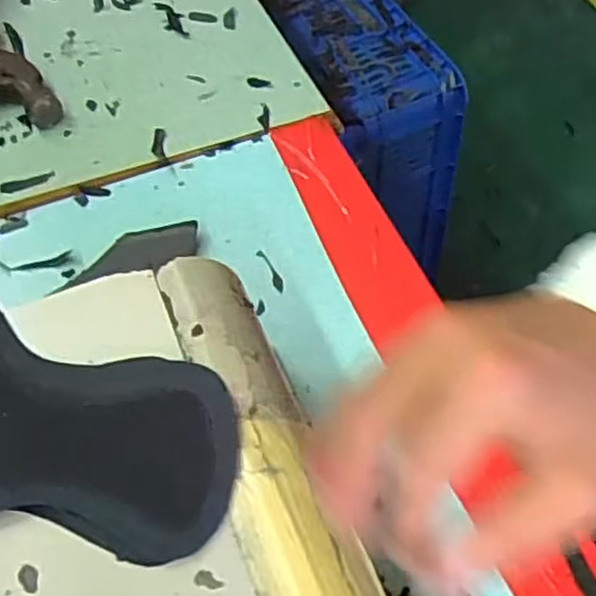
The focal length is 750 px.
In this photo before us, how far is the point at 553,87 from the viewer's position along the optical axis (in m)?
1.85

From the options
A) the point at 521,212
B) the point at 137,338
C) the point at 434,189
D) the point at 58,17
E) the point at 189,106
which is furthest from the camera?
the point at 521,212

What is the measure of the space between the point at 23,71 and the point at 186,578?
0.51 m

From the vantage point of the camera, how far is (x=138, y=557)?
304 mm

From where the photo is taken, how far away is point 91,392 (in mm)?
338

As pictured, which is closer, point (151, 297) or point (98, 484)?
point (98, 484)

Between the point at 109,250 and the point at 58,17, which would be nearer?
the point at 109,250

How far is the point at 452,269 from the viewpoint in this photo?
145.8cm

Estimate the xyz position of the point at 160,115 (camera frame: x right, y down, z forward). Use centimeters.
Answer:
(-12.1, -16.2, 65.5)

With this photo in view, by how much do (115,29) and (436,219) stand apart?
588 mm

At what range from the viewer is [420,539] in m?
0.25

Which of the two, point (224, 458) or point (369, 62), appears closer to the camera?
point (224, 458)

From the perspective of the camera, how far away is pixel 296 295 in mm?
542

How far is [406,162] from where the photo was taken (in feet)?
3.41

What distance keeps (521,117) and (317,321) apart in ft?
4.67

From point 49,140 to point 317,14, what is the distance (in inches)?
22.51

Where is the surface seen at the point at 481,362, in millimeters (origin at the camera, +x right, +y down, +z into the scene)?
(58, 20, 239)

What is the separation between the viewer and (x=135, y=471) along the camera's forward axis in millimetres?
315

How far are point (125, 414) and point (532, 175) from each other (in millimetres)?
1479

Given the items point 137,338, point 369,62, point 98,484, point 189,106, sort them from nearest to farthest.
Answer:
point 98,484
point 137,338
point 189,106
point 369,62

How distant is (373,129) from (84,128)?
16.73 inches

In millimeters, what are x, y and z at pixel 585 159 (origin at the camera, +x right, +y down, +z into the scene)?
(664, -318, 1690)

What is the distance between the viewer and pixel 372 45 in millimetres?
1029
